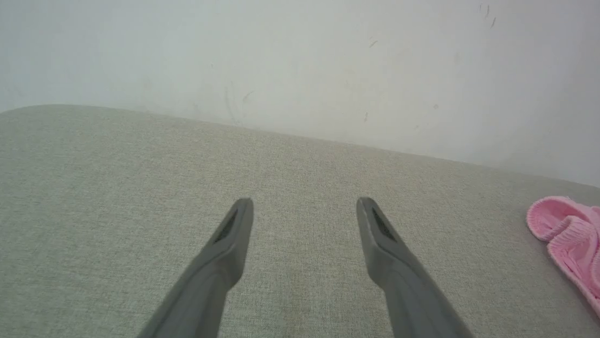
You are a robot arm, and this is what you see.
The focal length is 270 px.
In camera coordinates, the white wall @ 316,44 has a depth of 44 cm.
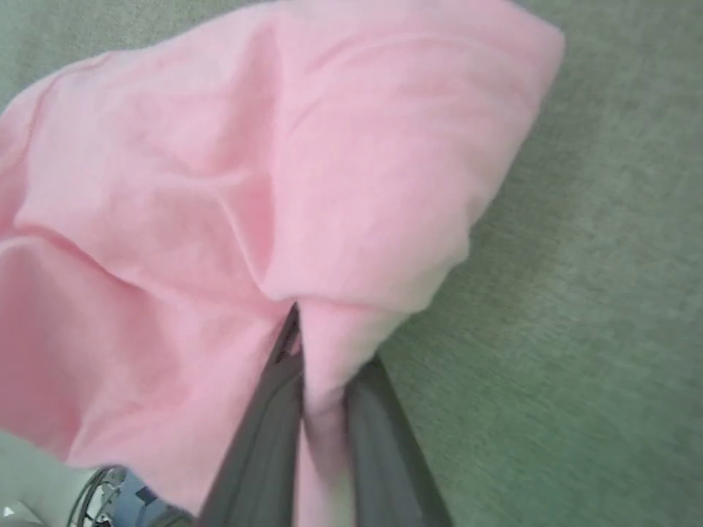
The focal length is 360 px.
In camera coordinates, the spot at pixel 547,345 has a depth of 10 cm.
